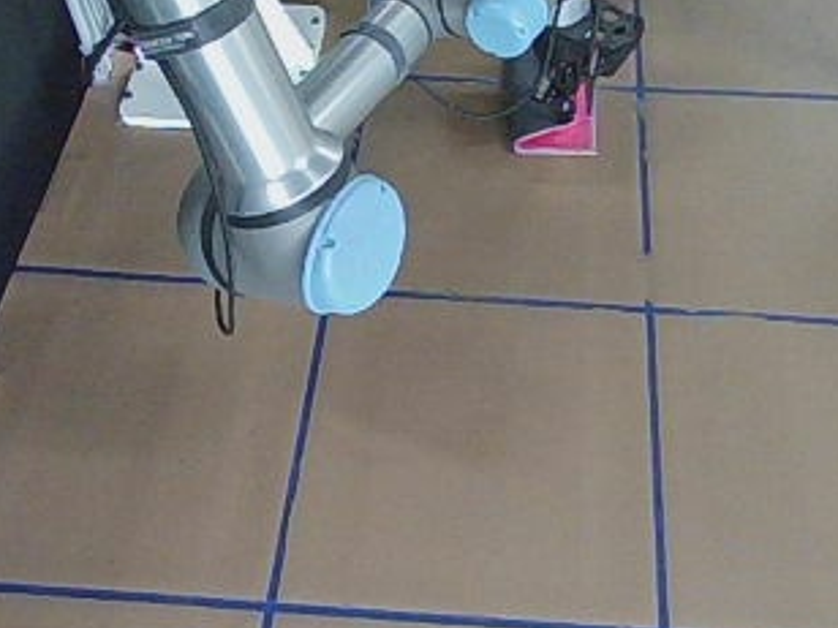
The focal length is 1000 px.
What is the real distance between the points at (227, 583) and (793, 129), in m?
0.97
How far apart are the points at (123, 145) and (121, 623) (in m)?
0.69
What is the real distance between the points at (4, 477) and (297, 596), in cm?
36.1
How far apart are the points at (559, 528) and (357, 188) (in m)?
0.46
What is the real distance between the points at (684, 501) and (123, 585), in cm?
59.6
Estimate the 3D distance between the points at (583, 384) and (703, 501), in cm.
19.1
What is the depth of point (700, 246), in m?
1.30
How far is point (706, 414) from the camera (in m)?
1.15
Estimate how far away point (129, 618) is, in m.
1.01
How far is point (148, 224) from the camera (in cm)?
131.2
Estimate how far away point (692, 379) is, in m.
1.18
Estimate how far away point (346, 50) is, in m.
1.04
